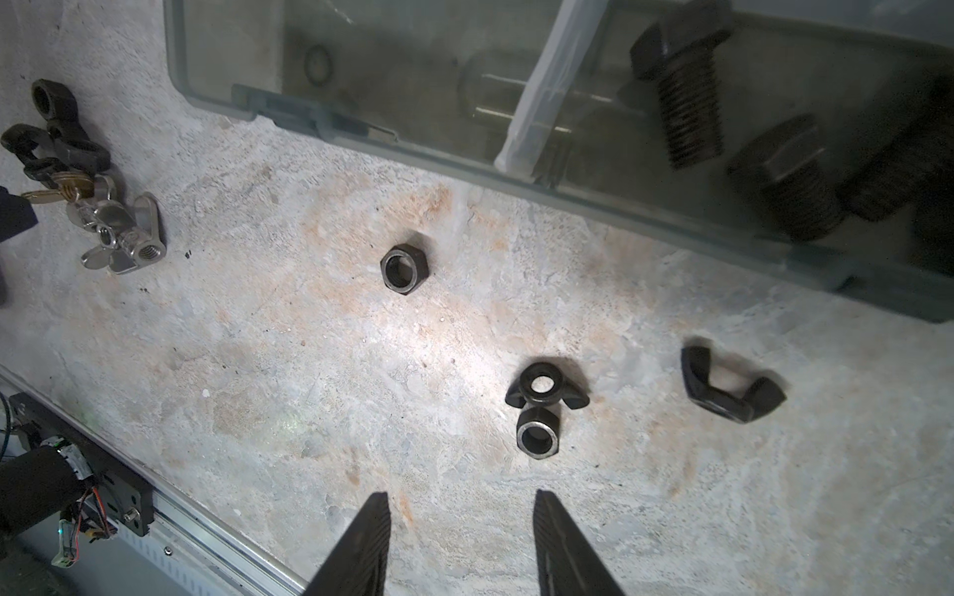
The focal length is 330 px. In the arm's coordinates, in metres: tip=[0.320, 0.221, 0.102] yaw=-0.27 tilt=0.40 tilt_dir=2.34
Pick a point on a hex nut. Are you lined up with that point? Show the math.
Hex nut: at (405, 271)
Going straight down, the gripper lands at: (510, 387)
Gap right in the image ≈ -0.057 m
Gap up in the image ≈ 0.050 m
Image right, in the arm's axes = (cos(yaw), sin(yaw)) = (cos(-0.27), sin(-0.27)) = (0.964, -0.267)
Image up, in the arm's axes = (-sin(yaw), cos(yaw)) = (0.267, 0.964)
Move = gap right × image right + gap up × image up = -0.057 × (0.964, -0.267) + 0.050 × (0.267, 0.964) = (-0.042, 0.063) m
New position = tip + move = (0.320, 0.221) + (-0.042, 0.063) = (0.278, 0.284) m
Length of the move = √((-0.042)² + 0.063²) = 0.076 m
Lined up (within 0.02 m)? 0.076 ≥ 0.02, so no
